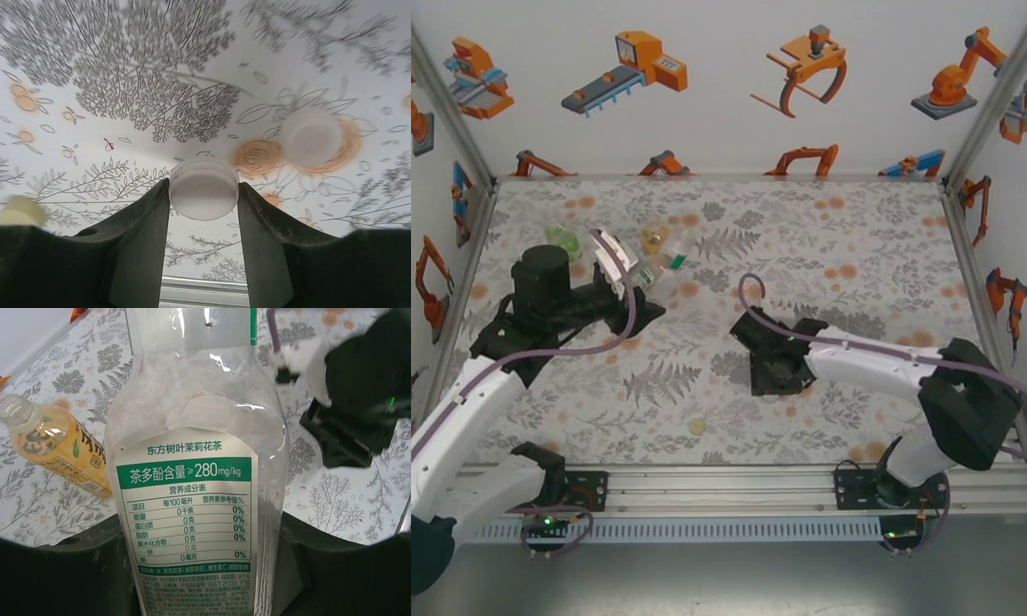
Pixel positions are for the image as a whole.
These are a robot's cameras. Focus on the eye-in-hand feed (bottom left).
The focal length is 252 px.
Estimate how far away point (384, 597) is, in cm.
4.2
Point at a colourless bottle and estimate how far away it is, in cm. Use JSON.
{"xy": [199, 455], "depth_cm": 7.3}
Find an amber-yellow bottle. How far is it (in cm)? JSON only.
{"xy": [54, 446], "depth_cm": 23.6}
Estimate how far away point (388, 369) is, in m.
0.162
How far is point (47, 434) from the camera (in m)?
0.231
